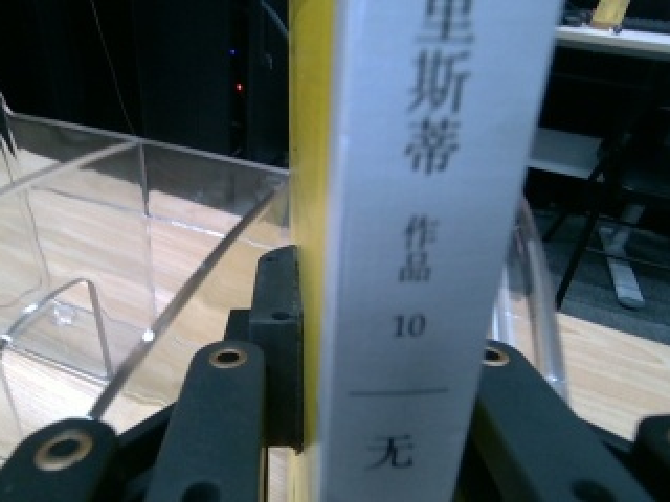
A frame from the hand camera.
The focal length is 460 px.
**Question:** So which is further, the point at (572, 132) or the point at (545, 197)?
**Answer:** the point at (545, 197)

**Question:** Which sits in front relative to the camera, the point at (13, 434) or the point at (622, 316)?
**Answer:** the point at (13, 434)

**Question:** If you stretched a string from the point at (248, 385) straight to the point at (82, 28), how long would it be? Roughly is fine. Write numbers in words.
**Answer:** five feet

